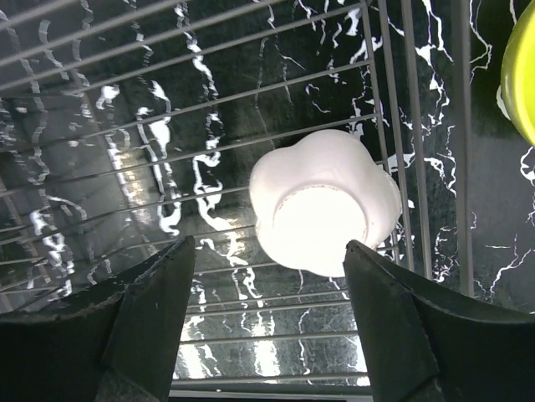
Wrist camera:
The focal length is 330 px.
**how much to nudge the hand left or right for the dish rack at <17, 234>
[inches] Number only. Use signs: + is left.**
9.5

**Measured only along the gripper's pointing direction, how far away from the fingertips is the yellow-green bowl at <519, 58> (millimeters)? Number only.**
62

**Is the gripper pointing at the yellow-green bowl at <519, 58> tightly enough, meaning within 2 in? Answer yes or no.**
no

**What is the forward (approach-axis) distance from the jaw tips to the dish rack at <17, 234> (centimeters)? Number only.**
10.0

